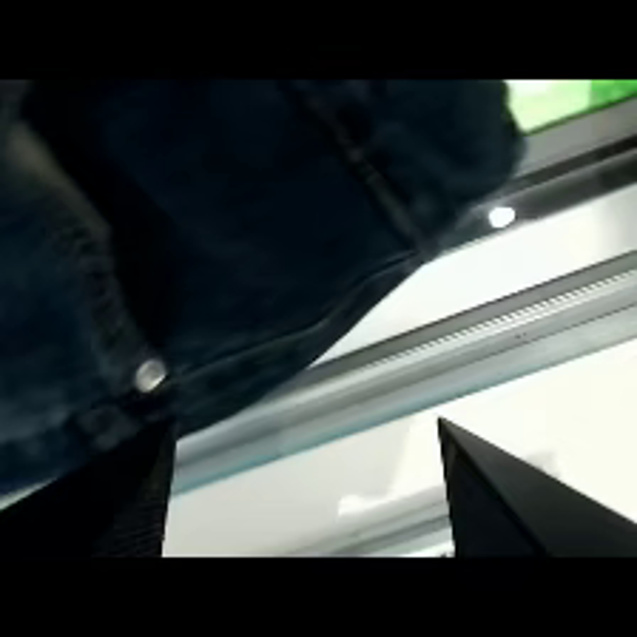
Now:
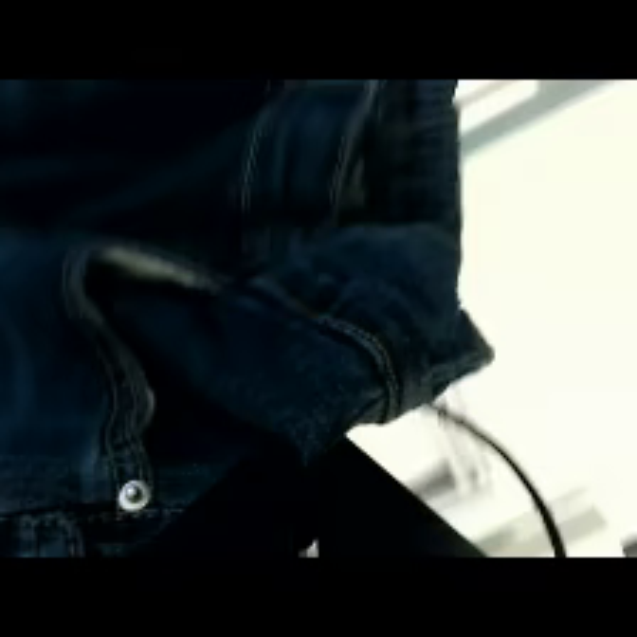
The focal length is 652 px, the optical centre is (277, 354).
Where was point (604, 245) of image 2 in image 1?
out of view
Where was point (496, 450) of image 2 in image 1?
out of view
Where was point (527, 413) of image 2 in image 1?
out of view
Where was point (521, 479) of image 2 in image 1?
out of view
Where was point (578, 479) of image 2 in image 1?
out of view
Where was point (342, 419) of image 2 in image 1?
moved
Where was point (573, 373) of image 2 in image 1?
out of view
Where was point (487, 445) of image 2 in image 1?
out of view
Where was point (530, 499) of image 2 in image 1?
out of view
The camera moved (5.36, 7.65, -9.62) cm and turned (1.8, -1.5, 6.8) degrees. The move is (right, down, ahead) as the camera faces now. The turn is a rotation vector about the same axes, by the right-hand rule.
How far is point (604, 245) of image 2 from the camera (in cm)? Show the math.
In image 1: out of view, so can't triangulate
Depth: about 37.9 cm
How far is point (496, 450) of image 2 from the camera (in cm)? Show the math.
In image 1: out of view, so can't triangulate
Depth: about 43.7 cm
